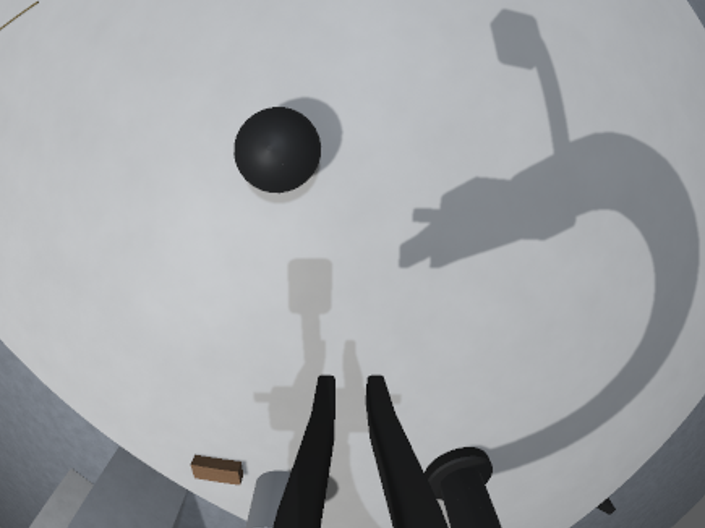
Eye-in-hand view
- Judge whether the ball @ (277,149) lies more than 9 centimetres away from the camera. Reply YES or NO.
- YES
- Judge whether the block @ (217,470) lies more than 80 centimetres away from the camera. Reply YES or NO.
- NO
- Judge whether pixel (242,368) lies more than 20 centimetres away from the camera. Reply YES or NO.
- YES
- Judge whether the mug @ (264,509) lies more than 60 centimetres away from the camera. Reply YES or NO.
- NO
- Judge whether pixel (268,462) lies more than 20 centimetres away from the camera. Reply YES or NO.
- YES
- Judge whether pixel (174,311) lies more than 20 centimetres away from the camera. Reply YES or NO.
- YES
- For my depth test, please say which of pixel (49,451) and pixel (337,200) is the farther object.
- Pixel (49,451)
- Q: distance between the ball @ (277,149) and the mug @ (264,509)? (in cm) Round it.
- 37 centimetres
